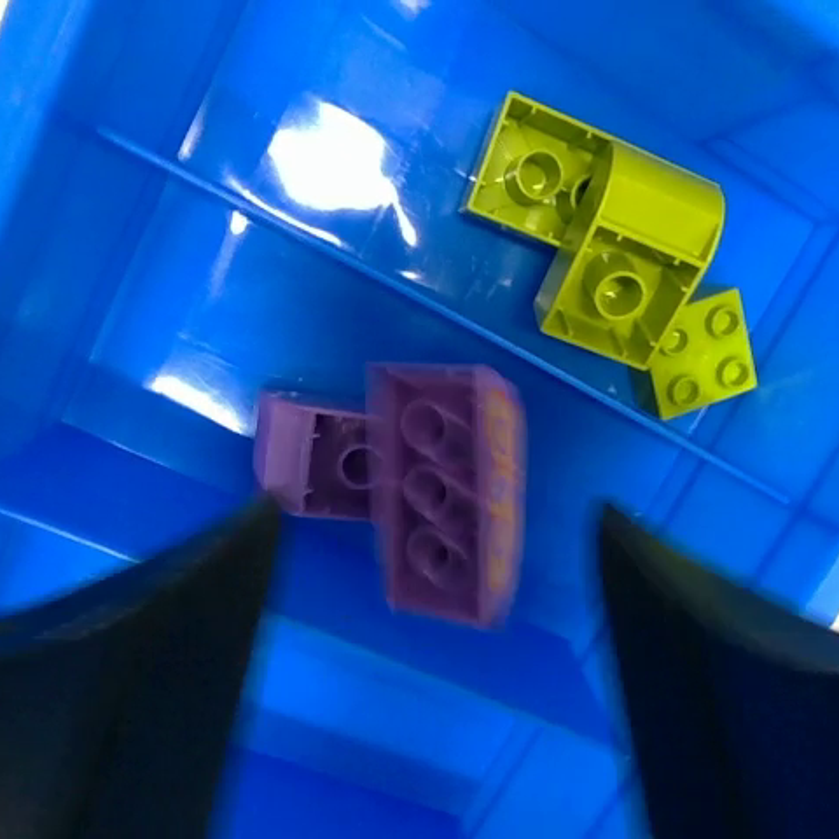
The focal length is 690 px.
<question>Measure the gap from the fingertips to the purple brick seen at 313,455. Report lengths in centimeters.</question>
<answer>5.2cm</answer>
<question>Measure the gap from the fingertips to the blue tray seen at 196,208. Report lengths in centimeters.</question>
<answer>11.2cm</answer>
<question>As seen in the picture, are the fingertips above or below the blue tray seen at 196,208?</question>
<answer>below</answer>
